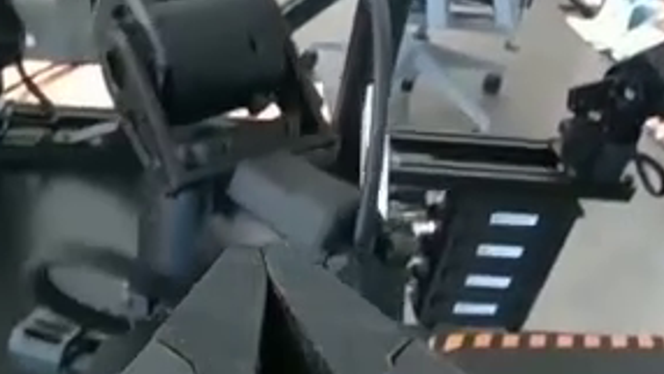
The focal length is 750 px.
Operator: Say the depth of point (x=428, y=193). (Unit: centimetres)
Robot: It's 78.5 centimetres away.
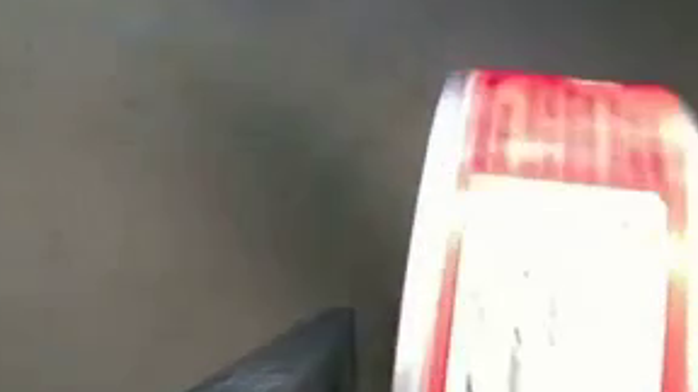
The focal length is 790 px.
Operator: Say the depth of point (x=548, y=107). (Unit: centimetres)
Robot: It's 8.8 centimetres away.
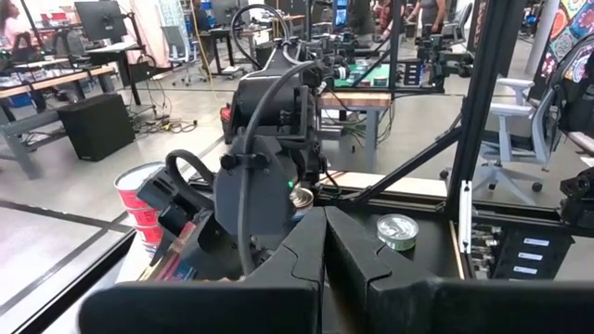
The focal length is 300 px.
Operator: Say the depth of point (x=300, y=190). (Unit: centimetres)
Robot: It's 79.1 centimetres away.
